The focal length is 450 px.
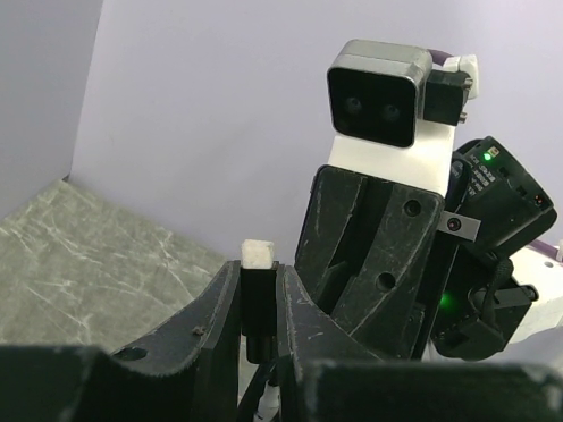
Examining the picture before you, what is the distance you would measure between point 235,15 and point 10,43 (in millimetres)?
294

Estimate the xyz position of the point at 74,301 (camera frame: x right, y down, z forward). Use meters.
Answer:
(-0.286, 0.125, 0.606)

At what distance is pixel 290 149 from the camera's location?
731mm

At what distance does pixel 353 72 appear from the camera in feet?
0.639

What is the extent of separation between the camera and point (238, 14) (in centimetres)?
64.4

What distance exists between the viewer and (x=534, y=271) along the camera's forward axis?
1.079ft

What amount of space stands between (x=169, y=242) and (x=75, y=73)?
1.018ft

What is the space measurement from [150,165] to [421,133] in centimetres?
65.4

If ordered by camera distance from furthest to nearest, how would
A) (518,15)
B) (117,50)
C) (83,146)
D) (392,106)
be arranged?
(83,146)
(117,50)
(518,15)
(392,106)

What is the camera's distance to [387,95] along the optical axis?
196mm

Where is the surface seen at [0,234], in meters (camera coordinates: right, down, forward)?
(-0.411, 0.034, 0.641)

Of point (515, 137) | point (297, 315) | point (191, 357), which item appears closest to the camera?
point (191, 357)

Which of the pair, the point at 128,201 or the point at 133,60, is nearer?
the point at 133,60

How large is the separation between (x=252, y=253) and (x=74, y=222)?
26.35 inches

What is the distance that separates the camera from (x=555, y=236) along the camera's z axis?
0.720 metres

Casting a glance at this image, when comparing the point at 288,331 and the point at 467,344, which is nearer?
the point at 288,331

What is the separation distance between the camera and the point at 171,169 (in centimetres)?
78.6

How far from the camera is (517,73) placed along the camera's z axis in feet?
2.018

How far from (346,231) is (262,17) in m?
0.534

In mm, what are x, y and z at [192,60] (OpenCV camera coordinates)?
(-137, -231, 687)

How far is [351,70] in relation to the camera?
7.66 inches

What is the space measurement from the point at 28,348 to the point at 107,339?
608 millimetres

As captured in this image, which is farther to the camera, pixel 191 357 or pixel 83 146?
pixel 83 146
